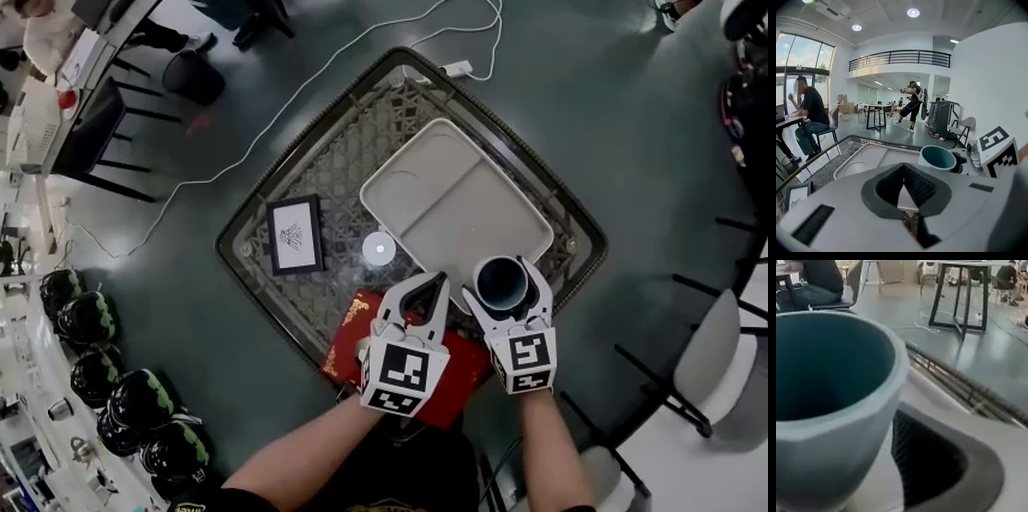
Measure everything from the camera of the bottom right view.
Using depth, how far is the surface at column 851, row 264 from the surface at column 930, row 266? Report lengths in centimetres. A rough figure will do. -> 242 cm
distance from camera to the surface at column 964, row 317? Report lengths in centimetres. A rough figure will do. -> 190 cm
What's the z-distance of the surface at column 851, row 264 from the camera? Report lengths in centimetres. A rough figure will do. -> 436 cm
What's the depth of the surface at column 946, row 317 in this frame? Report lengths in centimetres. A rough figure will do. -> 251 cm
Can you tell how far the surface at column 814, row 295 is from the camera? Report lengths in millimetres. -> 1190 mm
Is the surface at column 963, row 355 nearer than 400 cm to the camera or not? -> Yes
